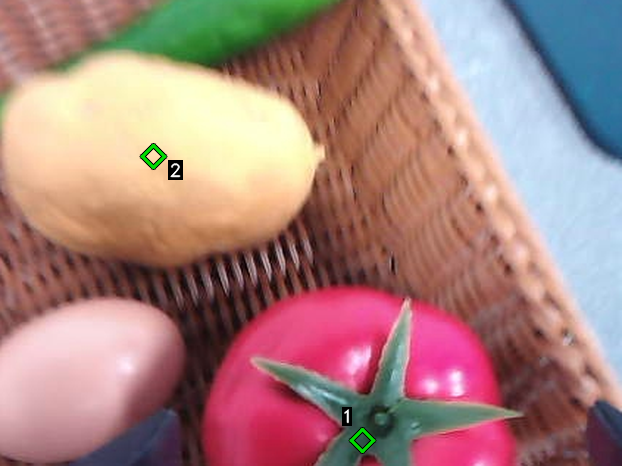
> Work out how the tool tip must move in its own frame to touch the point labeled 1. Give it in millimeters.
left by 6, then down by 21, then forward by 25
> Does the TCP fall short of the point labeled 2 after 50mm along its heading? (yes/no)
yes
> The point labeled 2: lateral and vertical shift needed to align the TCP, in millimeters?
left by 68, then up by 33
